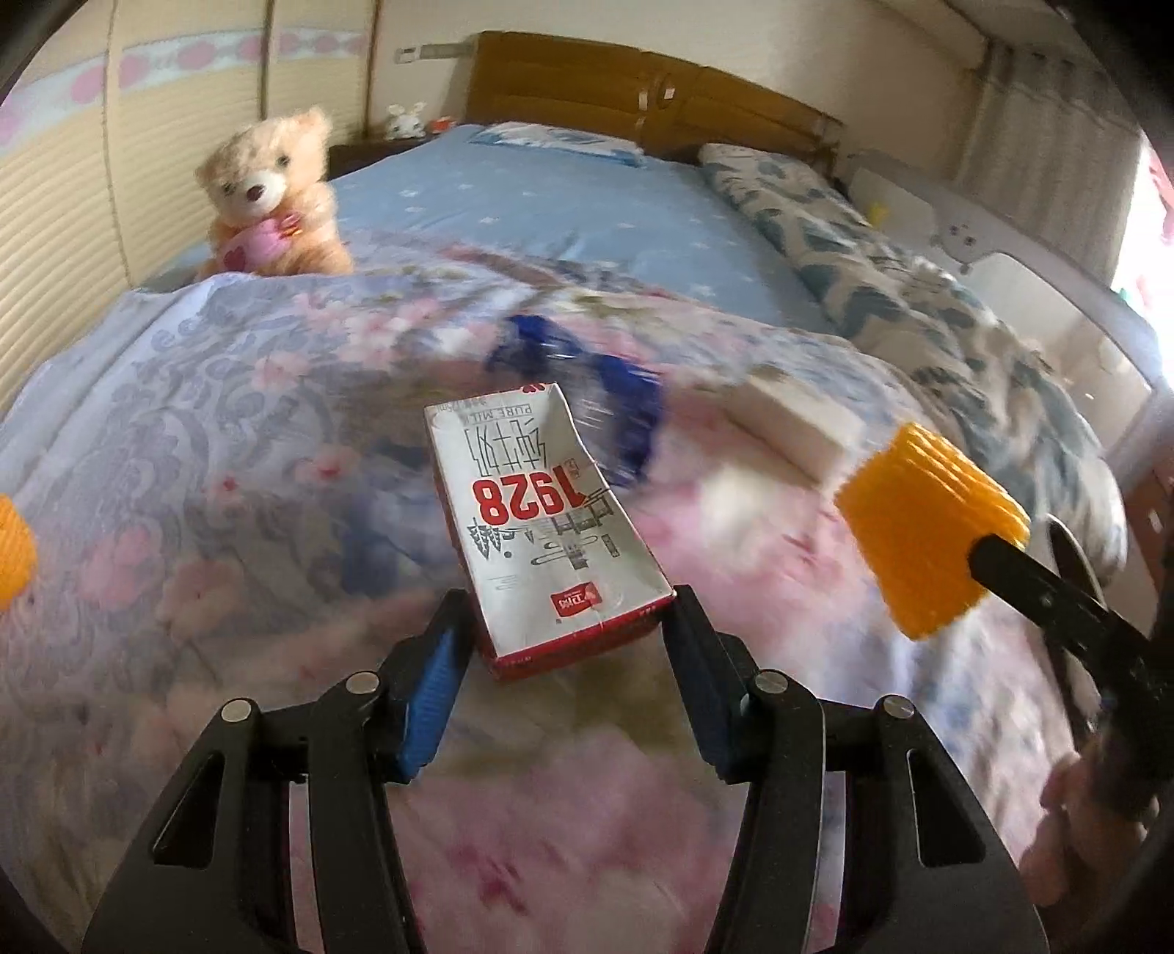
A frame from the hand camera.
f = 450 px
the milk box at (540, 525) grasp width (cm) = 4.5
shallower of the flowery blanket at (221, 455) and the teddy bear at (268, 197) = flowery blanket
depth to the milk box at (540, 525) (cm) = 11.6
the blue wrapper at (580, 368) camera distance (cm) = 19.4
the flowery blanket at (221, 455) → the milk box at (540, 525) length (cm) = 18.5
